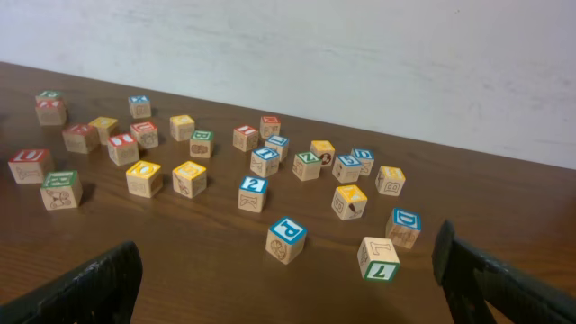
Prompt: Roughly how far is the surface at column 112, row 196 from the surface at column 15, row 70 in the actual scene?
Response: 52.9cm

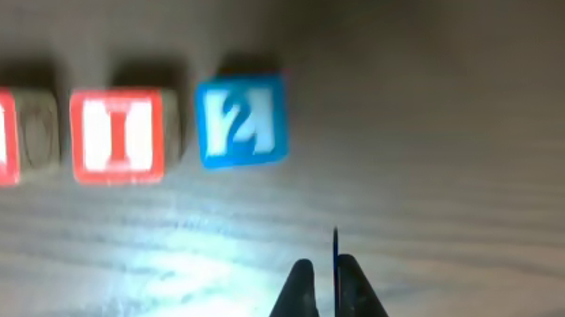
Prompt: Roughly how far is the surface at column 149, row 146 from the surface at column 132, row 251 in the actual scene?
Response: 5.9cm

